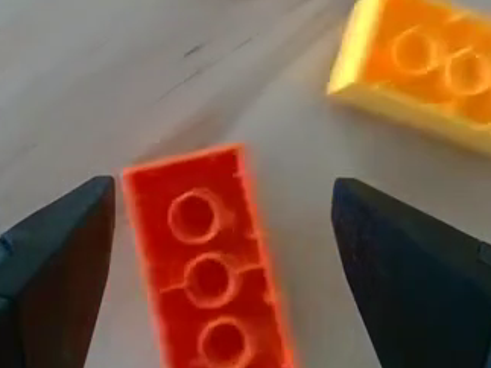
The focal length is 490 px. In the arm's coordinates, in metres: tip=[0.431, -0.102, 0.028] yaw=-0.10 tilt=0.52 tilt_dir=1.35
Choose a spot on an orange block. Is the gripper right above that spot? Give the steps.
Orange block: pixel (225, 345)
Going straight down, the gripper lands at: (222, 203)
Error right in the image ~ 0.001 m
Error up in the image ~ -0.035 m
Image right, in the arm's axes = (cos(yaw), sin(yaw)) = (cos(-0.10), sin(-0.10)) = (0.995, -0.100)
Image up, in the arm's axes = (-sin(yaw), cos(yaw)) = (0.100, 0.995)
Move = error right * image right + error up * image up = 0.001 * (0.995, -0.100) + (-0.035) * (0.100, 0.995) = (-0.003, -0.035) m
New position = tip + move = (0.431, -0.102) + (-0.003, -0.035) = (0.428, -0.137) m
Length of the move = sqrt((-0.003)**2 + (-0.035)**2) = 0.035 m
Lined up (within 0.02 m)? 0.035 >= 0.02, so no
